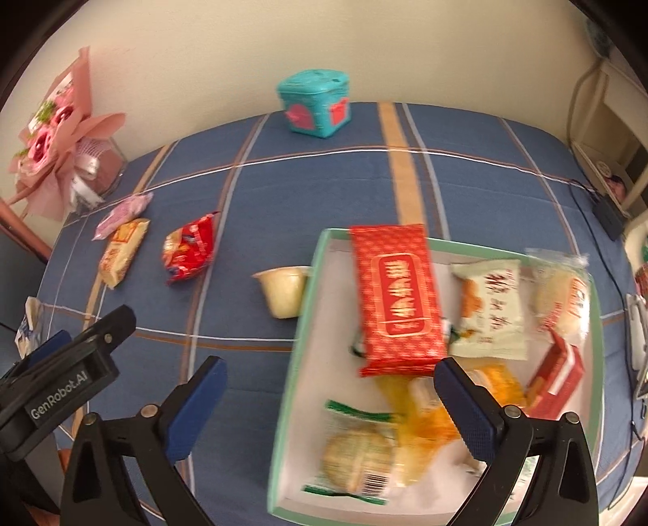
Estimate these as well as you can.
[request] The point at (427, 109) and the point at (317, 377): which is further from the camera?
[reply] The point at (427, 109)
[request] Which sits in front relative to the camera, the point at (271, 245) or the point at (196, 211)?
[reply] The point at (271, 245)
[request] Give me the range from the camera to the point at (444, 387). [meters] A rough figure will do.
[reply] 0.09 metres
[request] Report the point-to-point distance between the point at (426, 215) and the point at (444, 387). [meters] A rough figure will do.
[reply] 0.18 metres
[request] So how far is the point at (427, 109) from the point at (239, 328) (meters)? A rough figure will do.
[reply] 0.43 metres
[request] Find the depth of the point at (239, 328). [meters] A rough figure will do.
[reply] 0.21 metres
